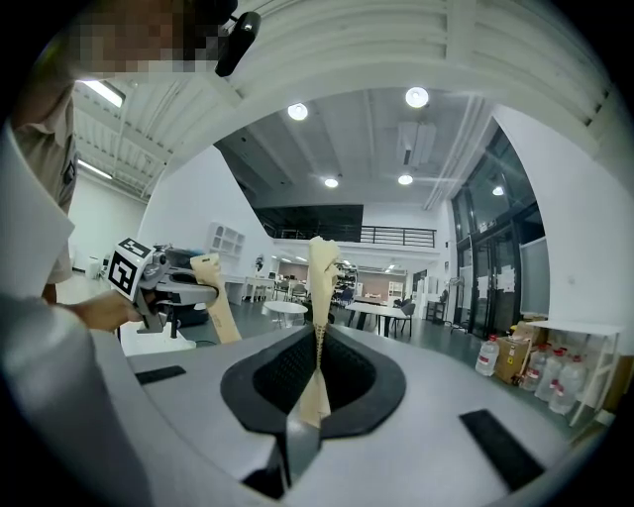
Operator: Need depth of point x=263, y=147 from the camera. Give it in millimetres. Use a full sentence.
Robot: The depth of point x=263, y=147 is 5594 millimetres.
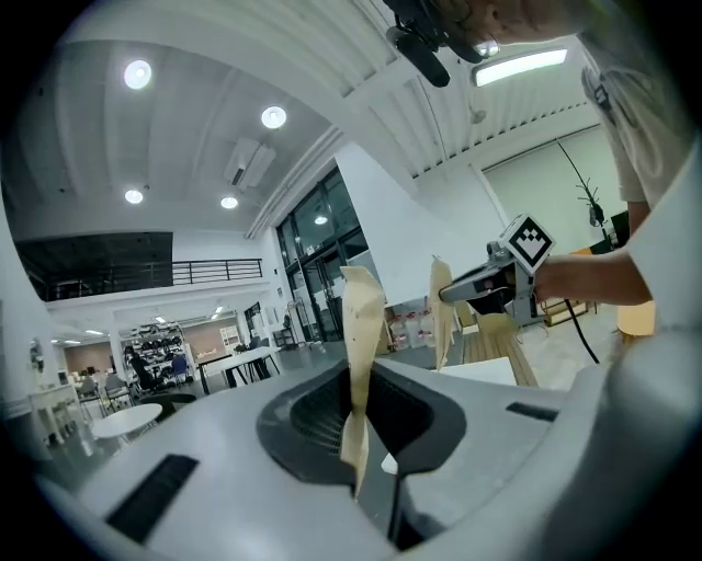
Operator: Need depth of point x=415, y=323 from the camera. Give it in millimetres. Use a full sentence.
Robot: The depth of point x=415, y=323 is 2395 millimetres.
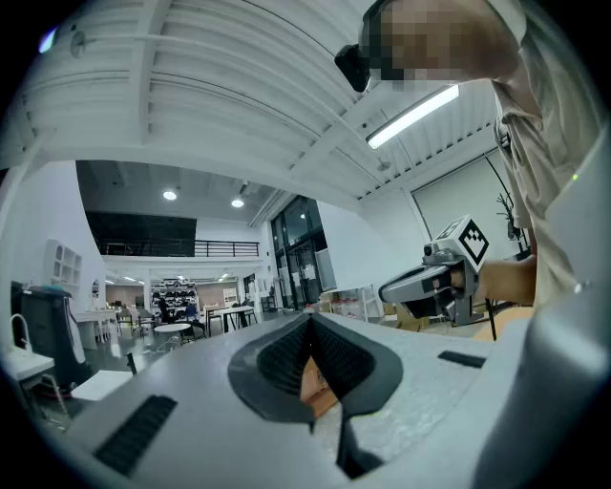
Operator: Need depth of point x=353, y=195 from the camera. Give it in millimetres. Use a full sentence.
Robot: The depth of point x=353, y=195 is 3091 millimetres.
